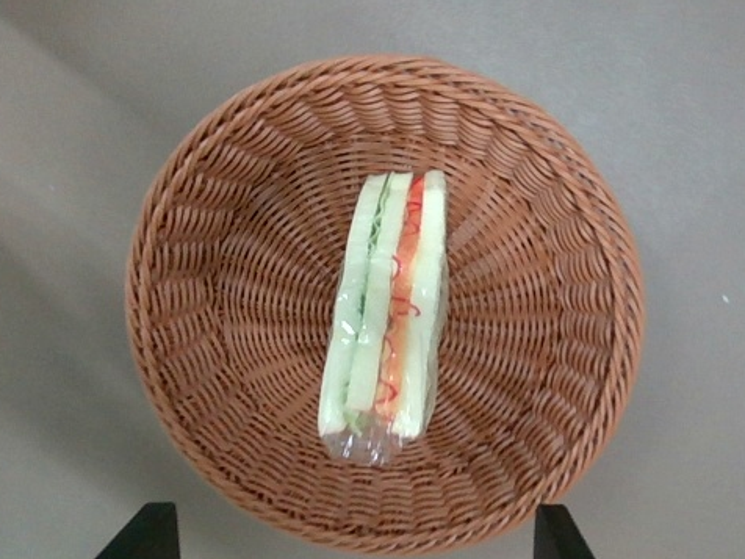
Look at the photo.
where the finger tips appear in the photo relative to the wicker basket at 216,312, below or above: Below
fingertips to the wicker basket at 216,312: Left: 0.109 m, up: 0.017 m and forward: 0.236 m
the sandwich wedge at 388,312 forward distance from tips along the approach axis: 0.138 m
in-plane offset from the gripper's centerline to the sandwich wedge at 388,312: Right: 0.004 m and up: 0.033 m
